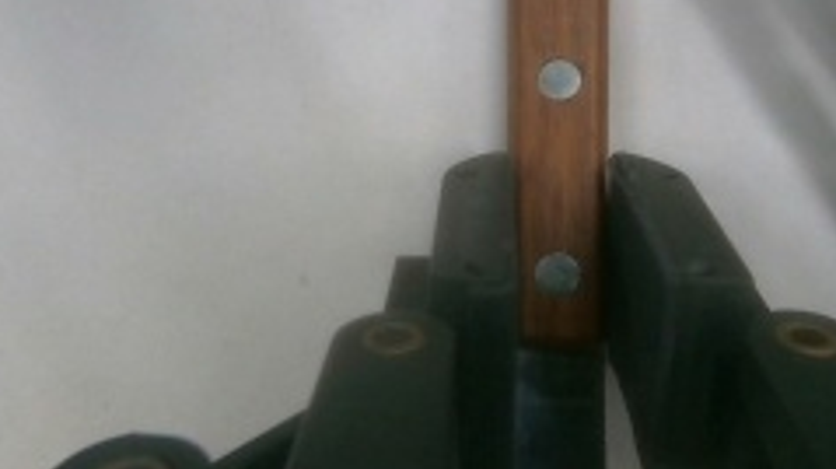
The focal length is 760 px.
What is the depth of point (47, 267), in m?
0.116
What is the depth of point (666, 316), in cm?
7.0
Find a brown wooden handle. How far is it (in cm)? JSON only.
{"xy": [550, 243], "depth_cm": 8.7}
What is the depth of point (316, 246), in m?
0.115
